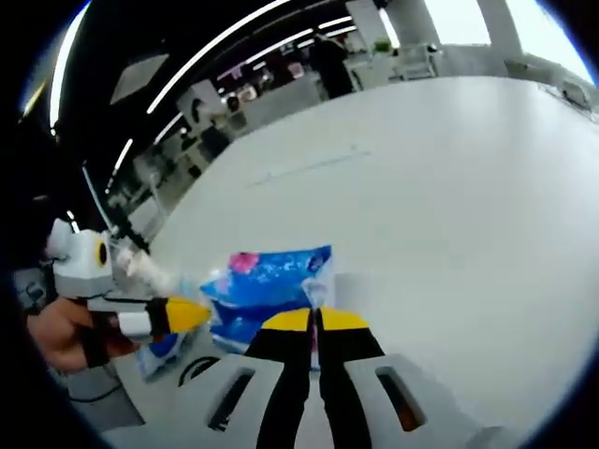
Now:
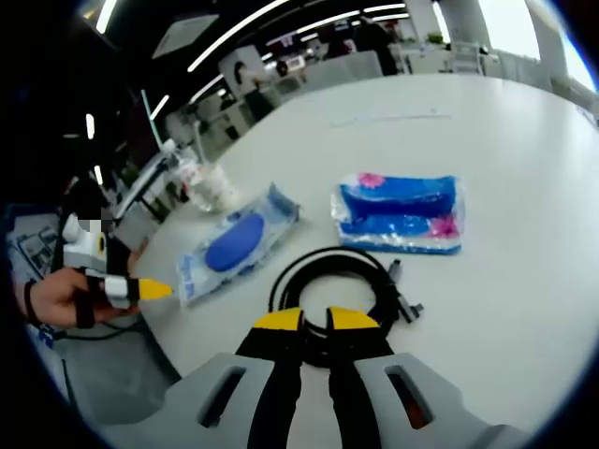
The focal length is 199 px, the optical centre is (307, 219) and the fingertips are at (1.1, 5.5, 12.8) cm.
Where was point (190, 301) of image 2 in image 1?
[144, 378]
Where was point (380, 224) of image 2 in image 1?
[243, 328]
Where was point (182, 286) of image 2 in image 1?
[137, 365]
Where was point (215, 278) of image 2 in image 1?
[155, 362]
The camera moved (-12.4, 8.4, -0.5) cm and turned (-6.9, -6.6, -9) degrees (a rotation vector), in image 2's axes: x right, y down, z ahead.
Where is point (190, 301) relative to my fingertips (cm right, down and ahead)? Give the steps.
Match in image 1: (144, 378)
Lens distortion: too large to triangulate
Depth ≈ 21.6 cm
Right of the camera ≈ -15.7 cm
Down from the camera ≈ 11.0 cm
Offset = (right, down, depth) − fingertips = (-15.7, 11.0, 21.6) − (1.1, 5.5, 12.8) = (-16.8, 5.5, 8.8) cm
Is that point where the fingertips would close? no
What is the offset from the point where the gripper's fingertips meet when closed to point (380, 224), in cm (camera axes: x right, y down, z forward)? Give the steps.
Match in image 1: (243, 328)
Lens distortion: too large to triangulate
Depth ≈ 19.4 cm
Right of the camera ≈ 7.4 cm
Down from the camera ≈ 0.5 cm
Offset = (right, down, depth) − fingertips = (7.4, 0.5, 19.4) − (1.1, 5.5, 12.8) = (6.3, -5.0, 6.6) cm
Is that point where the fingertips would close? no
